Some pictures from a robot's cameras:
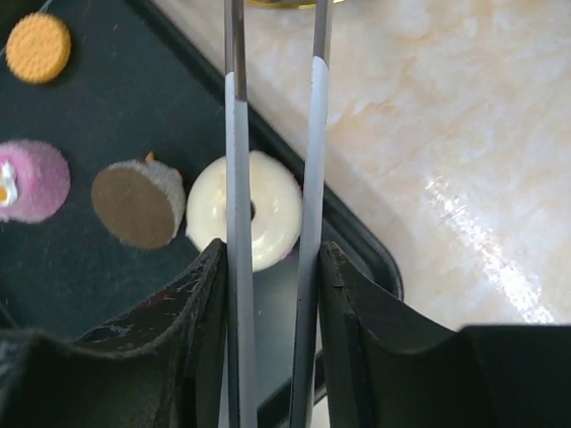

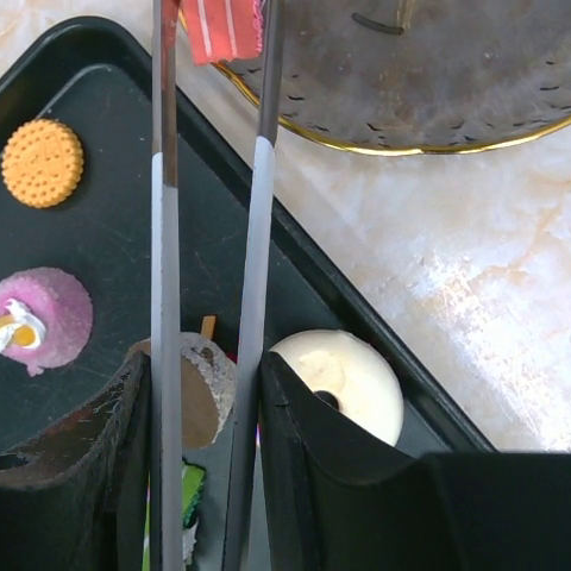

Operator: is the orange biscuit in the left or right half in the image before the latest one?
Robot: left
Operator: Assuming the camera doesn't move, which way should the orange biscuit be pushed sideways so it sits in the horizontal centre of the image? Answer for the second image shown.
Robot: right
